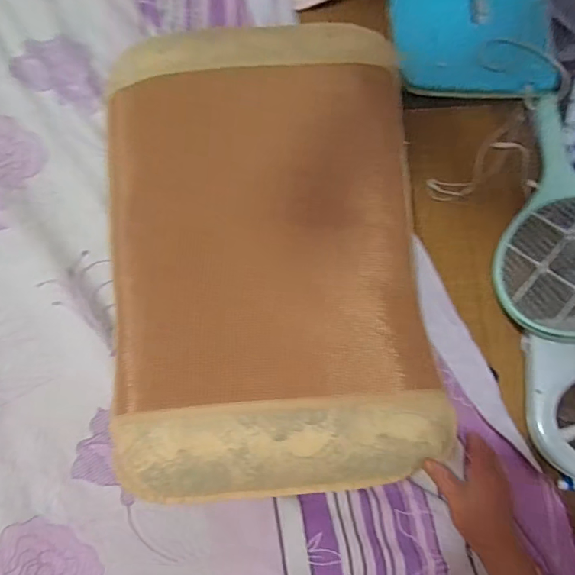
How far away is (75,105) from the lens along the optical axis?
0.665 m

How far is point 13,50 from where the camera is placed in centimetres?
68.1

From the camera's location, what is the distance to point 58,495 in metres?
0.499

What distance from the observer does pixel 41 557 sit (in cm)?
47.3

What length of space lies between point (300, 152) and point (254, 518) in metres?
0.481

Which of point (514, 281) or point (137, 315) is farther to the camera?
point (514, 281)

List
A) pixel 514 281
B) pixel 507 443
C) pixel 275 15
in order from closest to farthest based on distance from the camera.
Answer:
1. pixel 507 443
2. pixel 514 281
3. pixel 275 15

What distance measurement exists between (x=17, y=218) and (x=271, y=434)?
0.459 m

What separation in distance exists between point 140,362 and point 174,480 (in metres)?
0.148

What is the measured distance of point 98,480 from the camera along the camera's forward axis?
1.671ft

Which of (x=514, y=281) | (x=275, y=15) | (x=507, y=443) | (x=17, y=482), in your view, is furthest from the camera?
(x=275, y=15)

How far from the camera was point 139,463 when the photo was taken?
1.480 feet

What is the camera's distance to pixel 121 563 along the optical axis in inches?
18.92

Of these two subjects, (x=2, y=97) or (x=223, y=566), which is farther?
(x=2, y=97)

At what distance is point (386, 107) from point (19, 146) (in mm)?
520

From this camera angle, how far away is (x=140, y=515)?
0.501 meters

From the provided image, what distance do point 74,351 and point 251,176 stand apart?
0.326 metres

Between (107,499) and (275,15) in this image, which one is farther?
(275,15)

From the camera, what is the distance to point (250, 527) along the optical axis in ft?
1.698

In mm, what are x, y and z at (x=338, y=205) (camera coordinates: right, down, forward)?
(64, -99, 595)

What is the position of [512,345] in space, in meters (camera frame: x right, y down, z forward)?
(0.333, 0.095, 0.653)

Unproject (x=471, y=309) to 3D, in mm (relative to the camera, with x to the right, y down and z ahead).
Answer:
(276, 43, 670)

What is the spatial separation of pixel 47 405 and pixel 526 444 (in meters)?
0.663
